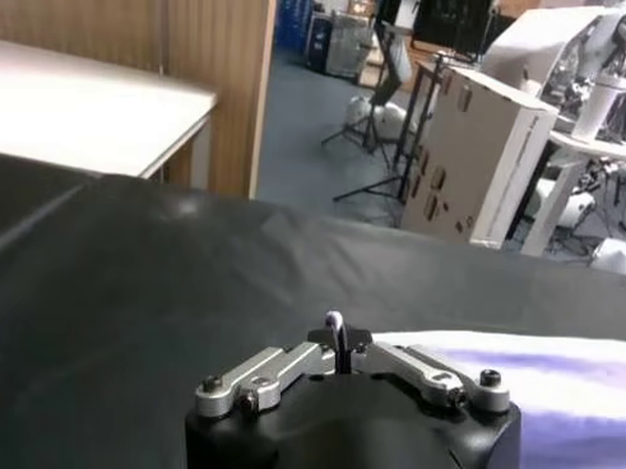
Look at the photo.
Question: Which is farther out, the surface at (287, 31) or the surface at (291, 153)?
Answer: the surface at (287, 31)

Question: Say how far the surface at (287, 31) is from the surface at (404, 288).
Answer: approx. 7081mm

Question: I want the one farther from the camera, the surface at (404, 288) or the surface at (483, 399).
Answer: the surface at (404, 288)

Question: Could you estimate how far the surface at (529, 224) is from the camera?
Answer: approx. 2652mm

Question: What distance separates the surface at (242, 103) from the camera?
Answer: approx. 971mm

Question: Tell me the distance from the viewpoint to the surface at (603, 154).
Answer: approx. 1193mm

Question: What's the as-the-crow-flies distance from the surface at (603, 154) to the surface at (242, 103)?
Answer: approx. 1035mm

